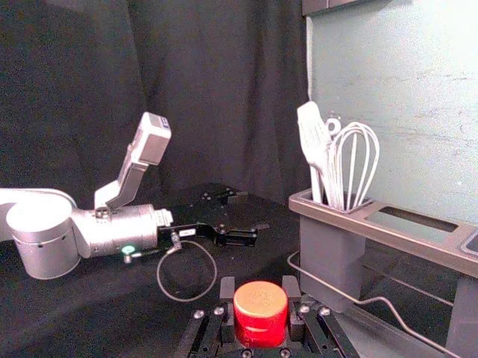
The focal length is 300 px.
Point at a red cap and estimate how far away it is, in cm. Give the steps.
Location: (261, 312)
Opposite edges: (234, 314), (287, 314)
Size in the image = 287 - 234 = 53 px
Physical size: about 2.5 cm
Depth = focal length * physical size / size in the image = 300 * 2.5 / 53 = 14.2 cm
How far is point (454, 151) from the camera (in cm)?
68.1
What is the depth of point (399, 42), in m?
0.706
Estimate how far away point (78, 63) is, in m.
0.656
